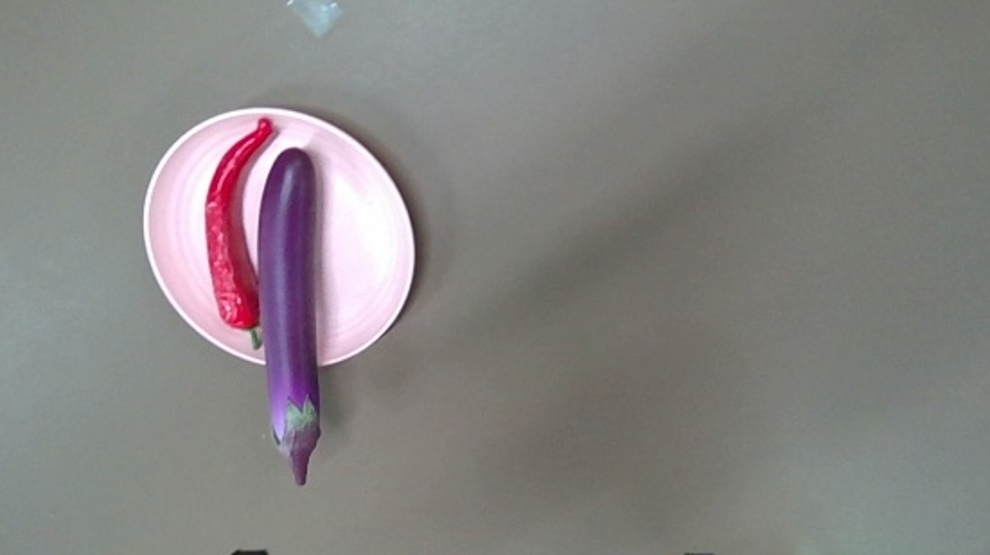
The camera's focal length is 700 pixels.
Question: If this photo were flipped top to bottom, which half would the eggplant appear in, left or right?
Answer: left

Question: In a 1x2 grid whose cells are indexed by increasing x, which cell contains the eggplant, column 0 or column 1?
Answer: column 0

